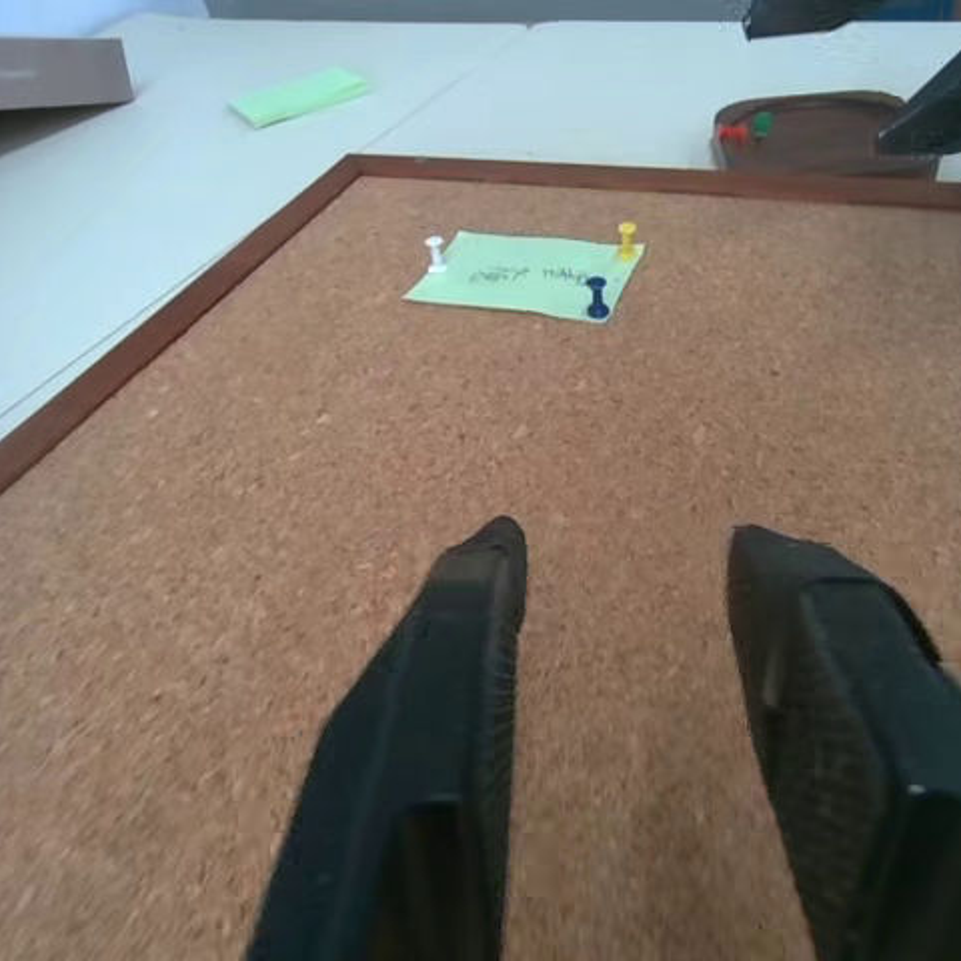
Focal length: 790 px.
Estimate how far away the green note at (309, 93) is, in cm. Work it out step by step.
Actual size ≈ 8.0 cm
Edges: (240, 115), (359, 78)
Size in the image = √((359 − 240)² + (115 − 78)²) = 125 px
Distance from the camera = focal length × actual size ÷ size in the image = 790 × 8.0 ÷ 125 = 50.6 cm
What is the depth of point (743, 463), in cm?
20.3
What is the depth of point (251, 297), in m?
0.291
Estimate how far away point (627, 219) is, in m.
0.306
